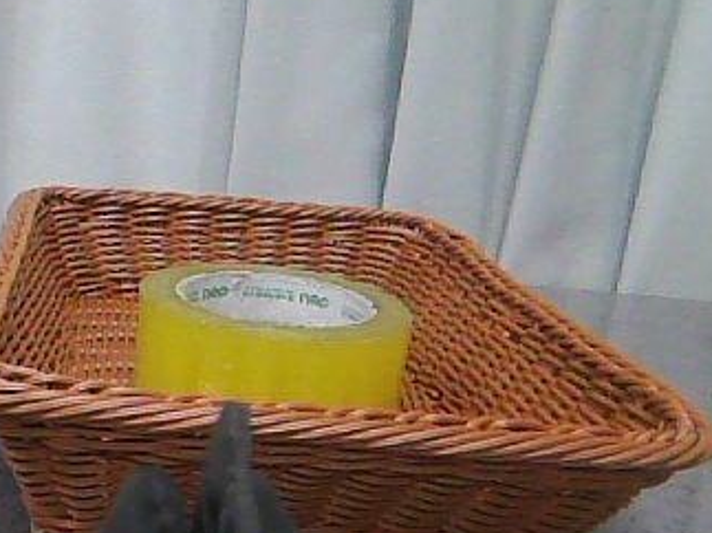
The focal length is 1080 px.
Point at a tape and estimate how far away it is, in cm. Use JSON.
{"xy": [241, 331], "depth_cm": 38.9}
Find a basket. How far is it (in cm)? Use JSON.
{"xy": [530, 430], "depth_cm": 31.8}
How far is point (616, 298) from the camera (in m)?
0.814
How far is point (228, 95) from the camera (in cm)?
76.5
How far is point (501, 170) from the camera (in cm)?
79.9
